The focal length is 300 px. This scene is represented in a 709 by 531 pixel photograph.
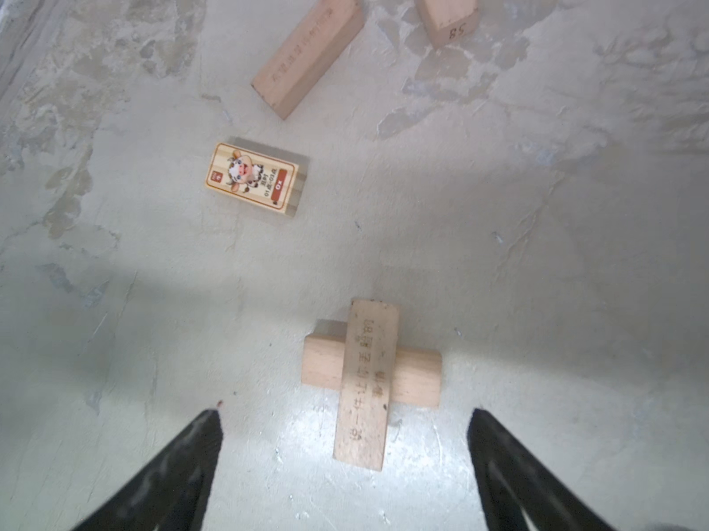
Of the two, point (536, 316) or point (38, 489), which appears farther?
point (38, 489)

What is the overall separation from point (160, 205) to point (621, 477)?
0.31 m

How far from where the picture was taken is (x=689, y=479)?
14.6cm

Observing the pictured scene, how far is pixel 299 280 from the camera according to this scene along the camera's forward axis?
18.7 cm

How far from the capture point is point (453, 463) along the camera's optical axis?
16.6 centimetres

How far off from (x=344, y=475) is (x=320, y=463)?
0.01 metres

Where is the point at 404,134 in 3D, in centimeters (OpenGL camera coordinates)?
(3.0, 7.3, -17.9)

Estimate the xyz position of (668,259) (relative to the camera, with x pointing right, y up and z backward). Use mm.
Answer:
(154, 3, -151)

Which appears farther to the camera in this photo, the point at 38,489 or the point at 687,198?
the point at 38,489

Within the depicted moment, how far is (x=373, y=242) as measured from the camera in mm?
179

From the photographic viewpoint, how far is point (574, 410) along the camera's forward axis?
15.6 cm

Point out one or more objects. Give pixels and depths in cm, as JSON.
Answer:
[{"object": "tower", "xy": [369, 367], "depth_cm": 14.8}, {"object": "printed block", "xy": [254, 177], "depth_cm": 18.1}, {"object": "bench", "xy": [109, 322], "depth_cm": 21.4}]

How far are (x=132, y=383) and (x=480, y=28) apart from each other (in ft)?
1.02

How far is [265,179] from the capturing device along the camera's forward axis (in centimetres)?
17.9

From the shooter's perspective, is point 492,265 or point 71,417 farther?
point 71,417

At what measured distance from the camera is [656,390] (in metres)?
0.15

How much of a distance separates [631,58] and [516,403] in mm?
179

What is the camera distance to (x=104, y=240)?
21.8 cm
